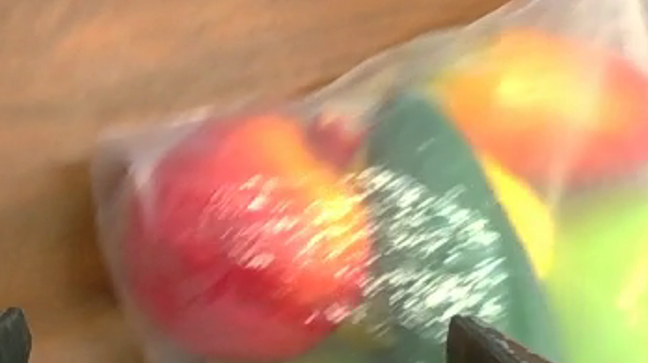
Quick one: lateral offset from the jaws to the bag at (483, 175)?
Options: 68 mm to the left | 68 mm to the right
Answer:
68 mm to the right
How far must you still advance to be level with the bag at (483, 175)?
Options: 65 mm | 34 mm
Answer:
65 mm
